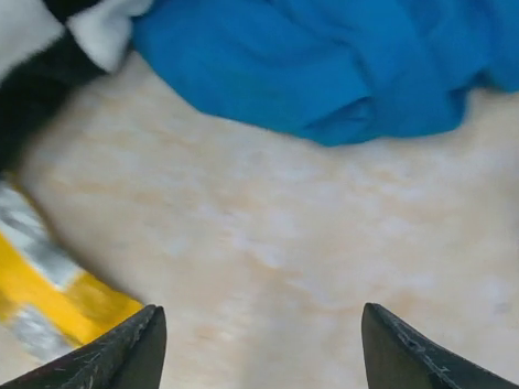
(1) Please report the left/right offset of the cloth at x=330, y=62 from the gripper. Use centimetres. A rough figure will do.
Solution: 3 to the right
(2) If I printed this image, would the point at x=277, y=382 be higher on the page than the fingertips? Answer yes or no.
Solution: no
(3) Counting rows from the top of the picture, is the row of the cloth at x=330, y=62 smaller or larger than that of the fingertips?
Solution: smaller
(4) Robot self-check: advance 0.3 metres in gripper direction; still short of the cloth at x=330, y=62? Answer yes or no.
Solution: no
